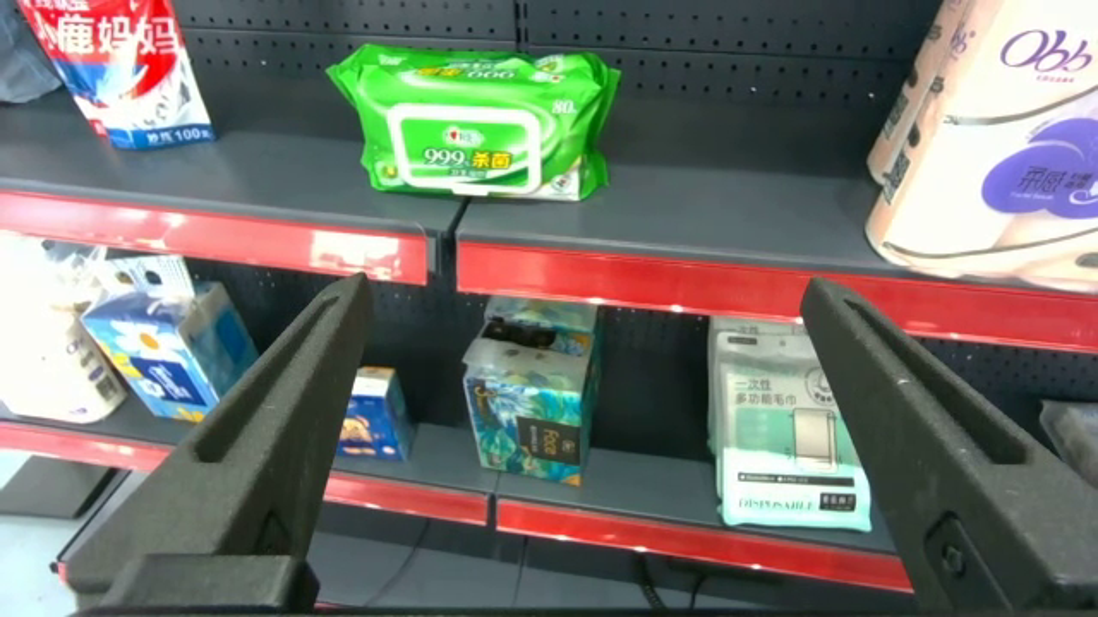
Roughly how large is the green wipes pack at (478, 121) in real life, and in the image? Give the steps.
True span ≈ 18.3 cm
Edge pixels: (359, 117), (599, 127)
Apparent span = √((599 − 359)² + (127 − 117)²) = 240 px
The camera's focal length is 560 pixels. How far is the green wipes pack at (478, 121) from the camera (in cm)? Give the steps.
Depth = focal length × true span ÷ apparent span = 560 × 18.3 ÷ 240 = 42.7 cm
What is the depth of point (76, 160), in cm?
51.2
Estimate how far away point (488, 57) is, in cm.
44.2
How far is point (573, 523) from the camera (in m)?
0.685
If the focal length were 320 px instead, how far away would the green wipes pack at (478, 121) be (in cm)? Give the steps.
Depth = focal length × true span ÷ apparent span = 320 × 18.3 ÷ 240 = 24.4 cm
